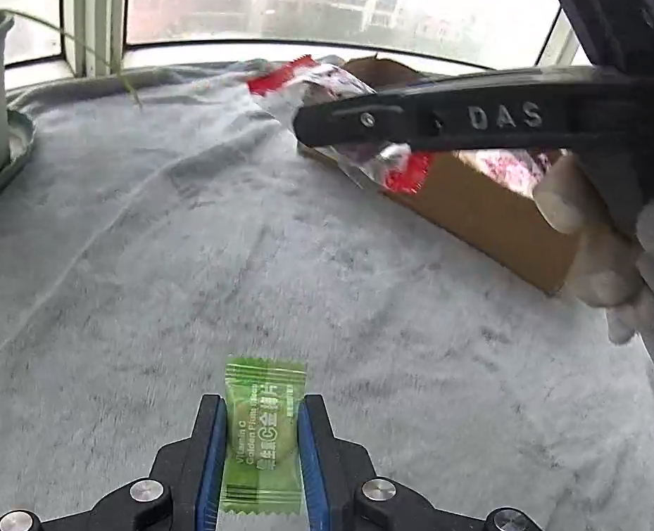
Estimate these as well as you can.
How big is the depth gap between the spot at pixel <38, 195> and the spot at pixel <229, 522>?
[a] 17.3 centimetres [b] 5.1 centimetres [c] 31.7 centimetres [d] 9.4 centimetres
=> d
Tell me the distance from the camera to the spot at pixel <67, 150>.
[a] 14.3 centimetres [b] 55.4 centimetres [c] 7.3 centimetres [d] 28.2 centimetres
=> d
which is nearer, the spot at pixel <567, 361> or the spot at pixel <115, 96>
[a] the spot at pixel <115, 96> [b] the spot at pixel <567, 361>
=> b
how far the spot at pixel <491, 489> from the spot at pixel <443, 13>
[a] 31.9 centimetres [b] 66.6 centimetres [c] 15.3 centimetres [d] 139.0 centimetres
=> b
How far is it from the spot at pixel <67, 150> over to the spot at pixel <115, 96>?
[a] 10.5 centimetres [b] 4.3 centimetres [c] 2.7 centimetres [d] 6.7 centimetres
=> a
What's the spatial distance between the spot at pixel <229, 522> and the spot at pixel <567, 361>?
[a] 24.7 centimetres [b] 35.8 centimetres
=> a
